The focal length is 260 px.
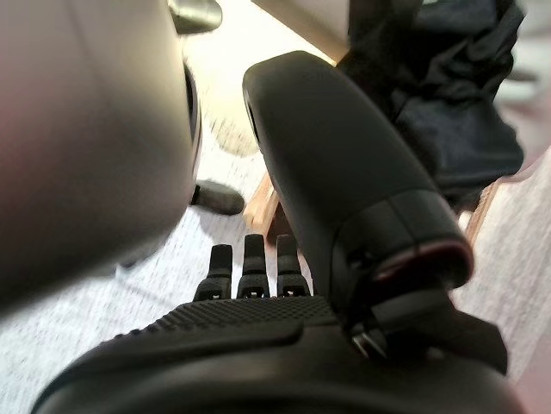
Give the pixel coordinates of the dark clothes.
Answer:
[448, 96]

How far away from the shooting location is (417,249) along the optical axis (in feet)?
0.164

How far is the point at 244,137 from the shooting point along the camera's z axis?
752 millimetres

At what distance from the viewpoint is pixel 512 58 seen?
388 mm

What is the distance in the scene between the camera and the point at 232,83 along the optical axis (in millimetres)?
720

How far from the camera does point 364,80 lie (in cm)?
48.7
